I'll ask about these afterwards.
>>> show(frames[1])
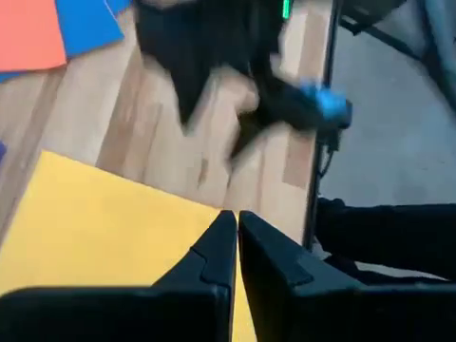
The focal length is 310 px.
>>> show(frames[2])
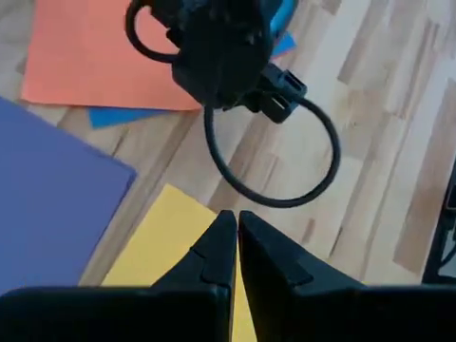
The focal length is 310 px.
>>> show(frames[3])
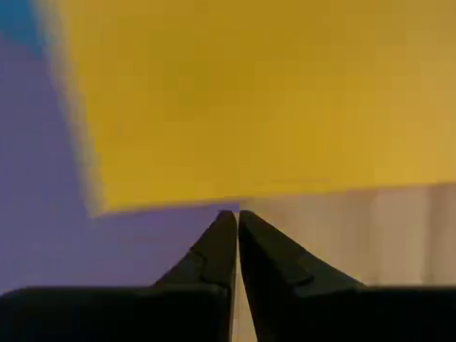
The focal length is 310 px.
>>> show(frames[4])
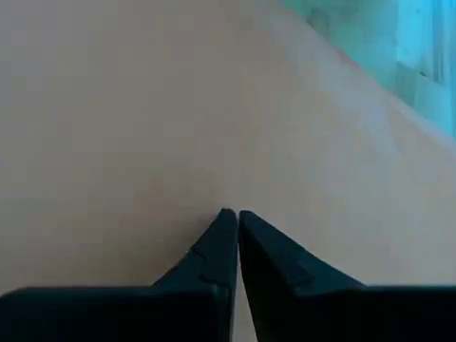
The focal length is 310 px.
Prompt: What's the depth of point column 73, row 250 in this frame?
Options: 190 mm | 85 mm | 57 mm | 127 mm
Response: 85 mm

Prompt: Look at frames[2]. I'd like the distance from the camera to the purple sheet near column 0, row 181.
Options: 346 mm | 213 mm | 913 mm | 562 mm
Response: 346 mm

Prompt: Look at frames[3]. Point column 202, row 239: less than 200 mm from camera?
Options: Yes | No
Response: Yes

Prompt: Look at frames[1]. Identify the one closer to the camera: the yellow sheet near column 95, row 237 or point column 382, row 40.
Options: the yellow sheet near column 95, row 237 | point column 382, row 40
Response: the yellow sheet near column 95, row 237

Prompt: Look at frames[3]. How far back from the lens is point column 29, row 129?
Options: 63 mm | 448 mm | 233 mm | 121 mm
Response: 233 mm

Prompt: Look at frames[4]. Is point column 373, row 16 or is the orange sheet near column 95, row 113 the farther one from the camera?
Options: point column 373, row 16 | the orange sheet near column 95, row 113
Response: point column 373, row 16

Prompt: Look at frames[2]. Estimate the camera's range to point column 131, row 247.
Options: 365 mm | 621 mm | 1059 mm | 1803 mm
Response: 365 mm

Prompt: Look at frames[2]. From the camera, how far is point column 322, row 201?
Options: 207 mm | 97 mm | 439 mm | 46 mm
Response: 439 mm

